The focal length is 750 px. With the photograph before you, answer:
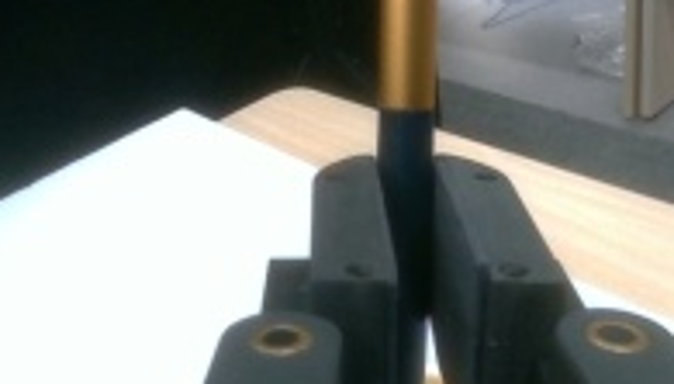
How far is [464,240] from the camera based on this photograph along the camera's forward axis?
81 mm

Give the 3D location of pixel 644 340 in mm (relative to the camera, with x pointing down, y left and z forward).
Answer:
(13, -28, 69)

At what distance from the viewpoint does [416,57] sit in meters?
0.090

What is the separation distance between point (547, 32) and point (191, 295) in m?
1.905

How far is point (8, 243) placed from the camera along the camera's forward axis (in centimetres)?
42.6

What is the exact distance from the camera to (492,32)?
2.156 metres

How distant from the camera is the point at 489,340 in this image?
7.5 cm

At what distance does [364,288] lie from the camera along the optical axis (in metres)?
0.073

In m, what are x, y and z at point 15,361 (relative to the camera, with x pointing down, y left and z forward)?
(0.076, 0.145, 0.341)

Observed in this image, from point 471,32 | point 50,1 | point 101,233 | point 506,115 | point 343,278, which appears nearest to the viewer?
point 343,278

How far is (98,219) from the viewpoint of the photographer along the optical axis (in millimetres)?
431

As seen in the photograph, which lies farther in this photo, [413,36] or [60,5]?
[60,5]

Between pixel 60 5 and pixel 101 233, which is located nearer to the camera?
pixel 101 233

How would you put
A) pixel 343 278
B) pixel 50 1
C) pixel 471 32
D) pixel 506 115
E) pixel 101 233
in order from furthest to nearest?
pixel 471 32
pixel 506 115
pixel 50 1
pixel 101 233
pixel 343 278

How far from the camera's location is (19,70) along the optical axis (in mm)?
534

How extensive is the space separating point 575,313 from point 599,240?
31.6 centimetres

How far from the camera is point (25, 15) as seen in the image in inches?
20.92

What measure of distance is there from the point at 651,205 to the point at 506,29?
1872 mm

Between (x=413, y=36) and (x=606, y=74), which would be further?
(x=606, y=74)

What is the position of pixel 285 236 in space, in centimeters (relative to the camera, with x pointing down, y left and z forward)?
(2.3, 2.7, 38.8)

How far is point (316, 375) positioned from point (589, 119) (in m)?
1.721

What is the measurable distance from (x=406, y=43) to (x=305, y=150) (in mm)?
396
